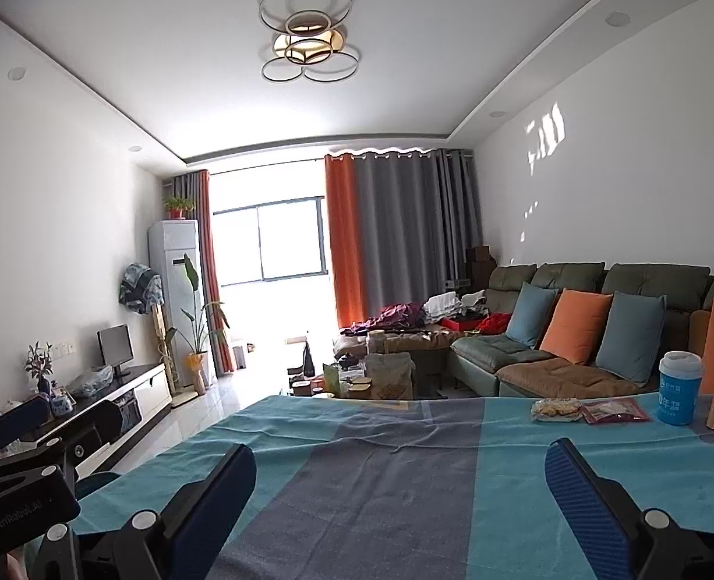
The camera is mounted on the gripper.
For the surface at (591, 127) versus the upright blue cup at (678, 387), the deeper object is the surface at (591, 127).
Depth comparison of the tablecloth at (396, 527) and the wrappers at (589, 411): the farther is the wrappers.
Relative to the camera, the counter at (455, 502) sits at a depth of 0.23 m.
